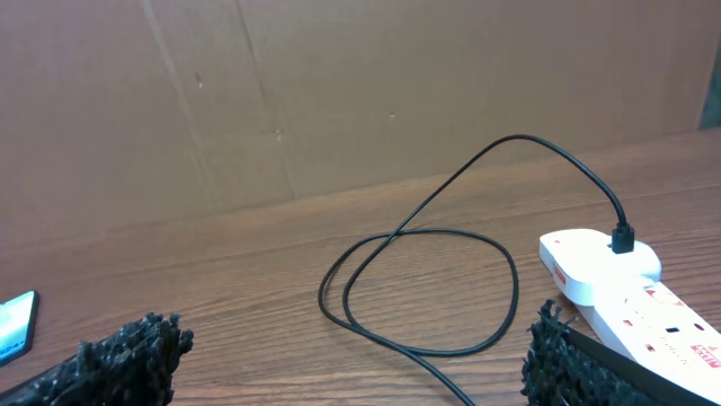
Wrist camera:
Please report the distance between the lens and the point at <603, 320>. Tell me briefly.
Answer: Around 27.1 centimetres.
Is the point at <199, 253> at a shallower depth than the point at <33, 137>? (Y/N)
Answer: Y
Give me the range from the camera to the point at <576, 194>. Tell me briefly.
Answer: Roughly 47.7 centimetres from the viewpoint.
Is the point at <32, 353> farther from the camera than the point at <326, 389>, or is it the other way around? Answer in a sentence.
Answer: I'd go with the point at <32, 353>.
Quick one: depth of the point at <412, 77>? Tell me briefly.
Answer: 56.2 centimetres, roughly.
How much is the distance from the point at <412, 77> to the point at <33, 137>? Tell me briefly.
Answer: Estimated: 66.1 centimetres.
